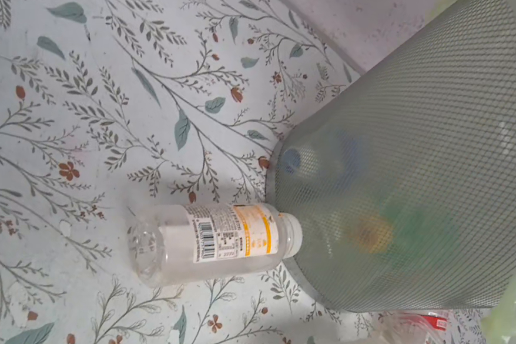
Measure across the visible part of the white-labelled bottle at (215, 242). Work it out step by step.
Physical size ~ 5.3 cm
Endpoints: (210, 205), (220, 277)
Size in pixels = sqrt((220 - 210)**2 + (277 - 205)**2) = 73 px
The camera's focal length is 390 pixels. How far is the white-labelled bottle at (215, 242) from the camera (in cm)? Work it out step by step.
Depth = focal length * physical size / size in pixels = 390 * 5.3 / 73 = 28.3 cm
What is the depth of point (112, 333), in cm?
29.2
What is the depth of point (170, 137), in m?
0.36
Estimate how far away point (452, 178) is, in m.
0.27
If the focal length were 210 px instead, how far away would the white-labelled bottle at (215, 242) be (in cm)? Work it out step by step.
Depth = focal length * physical size / size in pixels = 210 * 5.3 / 73 = 15.2 cm
